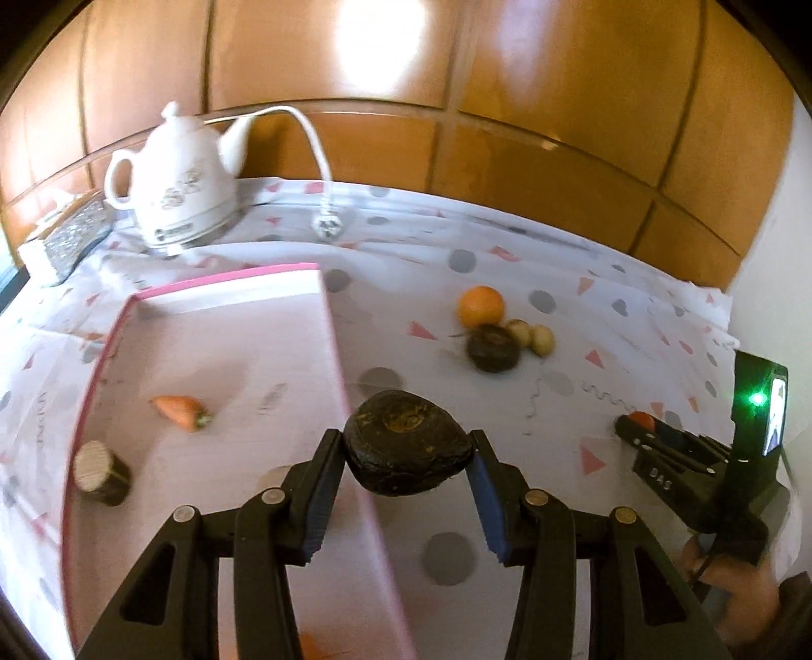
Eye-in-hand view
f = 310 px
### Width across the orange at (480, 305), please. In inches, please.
About 1.6 inches, judging by the image.

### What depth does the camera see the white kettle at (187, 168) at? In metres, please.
Roughly 0.241 metres from the viewpoint.

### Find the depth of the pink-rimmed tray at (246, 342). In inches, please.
Estimated at 8.4 inches.

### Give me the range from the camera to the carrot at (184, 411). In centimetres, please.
It's roughly 14.9 centimetres from the lens.

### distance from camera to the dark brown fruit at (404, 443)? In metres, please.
That's 0.101 metres.

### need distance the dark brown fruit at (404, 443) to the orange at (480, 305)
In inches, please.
roughly 6.7 inches

